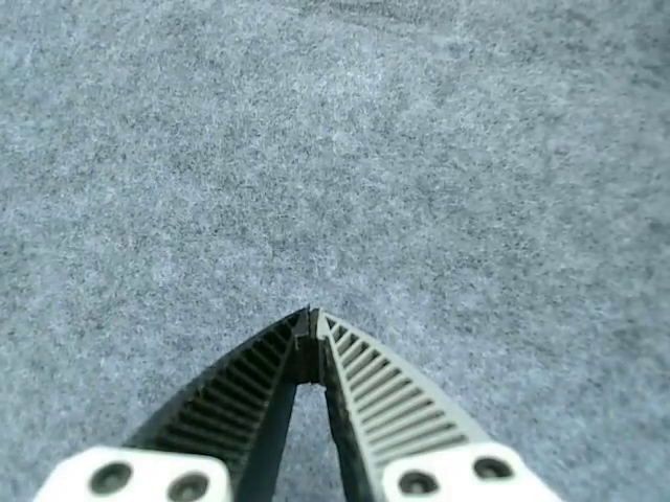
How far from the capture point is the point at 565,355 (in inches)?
4.96

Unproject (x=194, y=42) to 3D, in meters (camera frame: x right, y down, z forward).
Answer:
(-0.047, -0.072, 0.168)

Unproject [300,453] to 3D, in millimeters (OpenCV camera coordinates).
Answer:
(-7, 55, 126)

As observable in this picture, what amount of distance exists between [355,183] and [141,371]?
8.6cm

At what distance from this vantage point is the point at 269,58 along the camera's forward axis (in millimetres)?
162

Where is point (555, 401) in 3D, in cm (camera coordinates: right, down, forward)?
(5.9, 4.0, 12.4)

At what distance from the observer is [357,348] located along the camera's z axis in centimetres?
10.6

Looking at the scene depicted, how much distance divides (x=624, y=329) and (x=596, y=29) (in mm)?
90

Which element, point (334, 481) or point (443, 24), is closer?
point (334, 481)

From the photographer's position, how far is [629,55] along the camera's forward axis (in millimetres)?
140

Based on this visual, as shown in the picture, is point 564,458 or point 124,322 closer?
point 564,458

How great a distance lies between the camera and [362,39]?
0.16m

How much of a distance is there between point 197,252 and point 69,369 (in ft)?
0.17

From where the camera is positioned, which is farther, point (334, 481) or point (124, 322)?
point (124, 322)

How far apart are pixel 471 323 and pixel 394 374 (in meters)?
0.04

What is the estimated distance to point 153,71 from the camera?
6.64 inches

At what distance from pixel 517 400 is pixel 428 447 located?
0.06 meters

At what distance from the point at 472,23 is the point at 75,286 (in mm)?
152

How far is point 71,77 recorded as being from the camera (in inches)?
6.80

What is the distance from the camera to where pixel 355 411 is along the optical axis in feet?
0.29

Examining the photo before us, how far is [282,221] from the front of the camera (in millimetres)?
146
